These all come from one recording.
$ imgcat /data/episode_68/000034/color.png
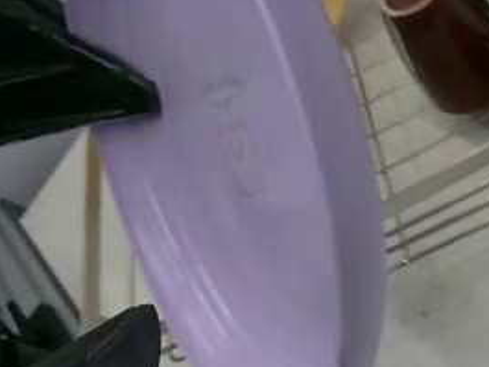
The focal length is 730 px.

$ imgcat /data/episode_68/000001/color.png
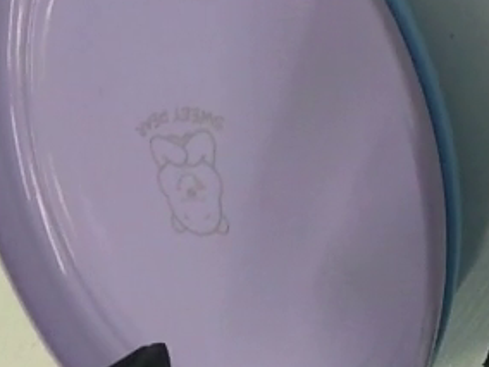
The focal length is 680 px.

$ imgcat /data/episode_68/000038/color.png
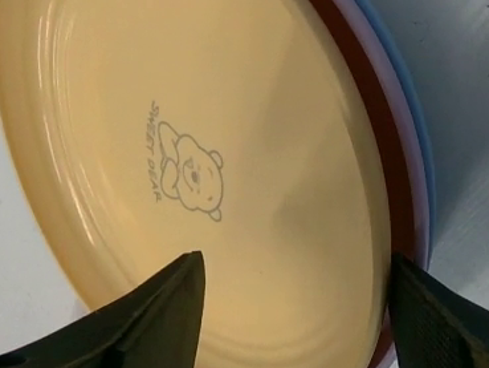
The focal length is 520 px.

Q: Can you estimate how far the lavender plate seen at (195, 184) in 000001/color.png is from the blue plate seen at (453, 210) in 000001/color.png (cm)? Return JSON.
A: {"estimate_cm": 9}
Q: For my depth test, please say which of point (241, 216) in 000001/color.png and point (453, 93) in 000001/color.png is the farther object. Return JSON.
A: {"estimate": "point (241, 216) in 000001/color.png"}
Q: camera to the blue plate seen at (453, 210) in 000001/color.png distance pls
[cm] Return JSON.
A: {"estimate_cm": 16}
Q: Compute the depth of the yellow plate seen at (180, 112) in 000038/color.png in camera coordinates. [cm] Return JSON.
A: {"estimate_cm": 20}
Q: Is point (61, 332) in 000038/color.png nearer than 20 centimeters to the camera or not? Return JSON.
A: {"estimate": true}
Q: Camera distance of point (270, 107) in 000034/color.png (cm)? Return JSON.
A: {"estimate_cm": 20}
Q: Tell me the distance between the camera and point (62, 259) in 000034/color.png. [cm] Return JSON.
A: {"estimate_cm": 73}
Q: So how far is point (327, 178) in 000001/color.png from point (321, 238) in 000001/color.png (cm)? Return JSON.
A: {"estimate_cm": 2}
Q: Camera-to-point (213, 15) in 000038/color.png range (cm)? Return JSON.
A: {"estimate_cm": 17}
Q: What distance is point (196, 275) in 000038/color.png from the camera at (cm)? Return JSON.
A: {"estimate_cm": 14}
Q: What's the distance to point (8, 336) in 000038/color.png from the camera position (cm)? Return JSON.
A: {"estimate_cm": 47}
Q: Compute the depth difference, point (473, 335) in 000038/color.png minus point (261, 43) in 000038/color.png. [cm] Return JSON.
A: {"estimate_cm": -8}
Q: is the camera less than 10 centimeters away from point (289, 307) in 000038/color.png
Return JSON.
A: {"estimate": false}
